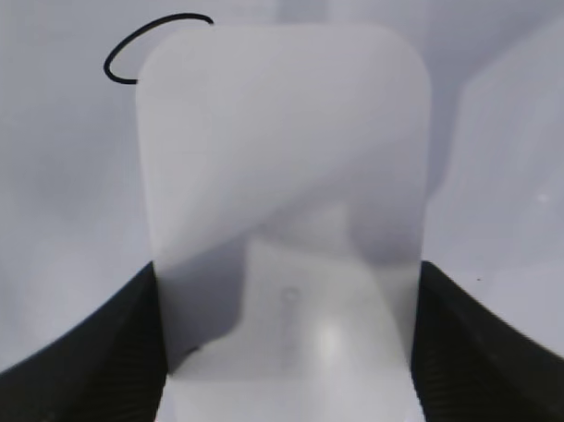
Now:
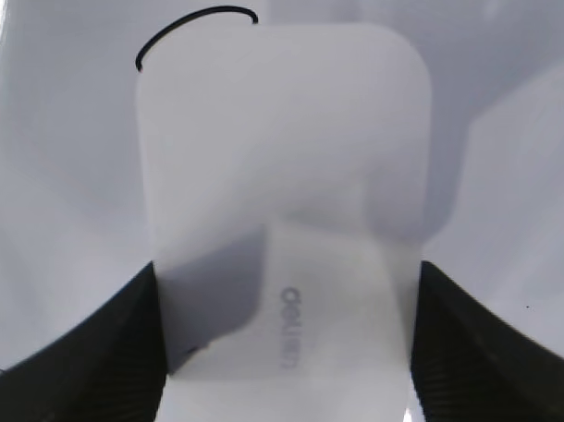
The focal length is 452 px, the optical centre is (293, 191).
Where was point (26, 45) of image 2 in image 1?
[0, 58]
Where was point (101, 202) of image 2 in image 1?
[76, 204]
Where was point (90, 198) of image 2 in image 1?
[65, 200]
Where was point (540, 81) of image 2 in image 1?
[473, 73]
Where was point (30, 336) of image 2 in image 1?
[11, 340]
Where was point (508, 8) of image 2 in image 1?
[440, 8]
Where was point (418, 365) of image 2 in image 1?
on the gripper
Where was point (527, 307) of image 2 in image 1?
[481, 282]
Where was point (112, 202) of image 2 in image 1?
[87, 203]
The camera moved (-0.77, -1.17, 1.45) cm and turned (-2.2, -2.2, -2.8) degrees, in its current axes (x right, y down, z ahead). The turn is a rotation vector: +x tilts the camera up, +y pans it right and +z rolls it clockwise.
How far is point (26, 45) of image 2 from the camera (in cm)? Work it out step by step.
Same point in image 1: (0, 58)
Lens distortion: small
With the camera's turn undone = (0, 58) rotated by (2.2, 2.2, 2.8) degrees = (28, 29)
Disparity in y = 29 - 45 = -16 px
Pixels from centre = 29 - 191 = -162 px
Depth = (focal length · move down - pixels from centre · move ahead) / disparity = (452 · (-1.17) - (-162) · 1.45) / (-16) = (-528.84 - (-234.9)) / (-16) = -293.94 / (-16) = 18.4 cm
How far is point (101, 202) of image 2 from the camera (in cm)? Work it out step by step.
Same point in image 1: (76, 204)
Lens distortion: small
With the camera's turn undone = (76, 204) rotated by (2.2, 2.2, 2.8) degrees = (97, 177)
Disparity in y = 177 - 202 = -25 px
Pixels from centre = 177 - 191 = -14 px
Depth = (focal length · move down - pixels from centre · move ahead) / disparity = (452 · (-1.17) - (-14) · 1.45) / (-25) = (-528.84 - (-20.3)) / (-25) = -508.54 / (-25) = 20.3 cm
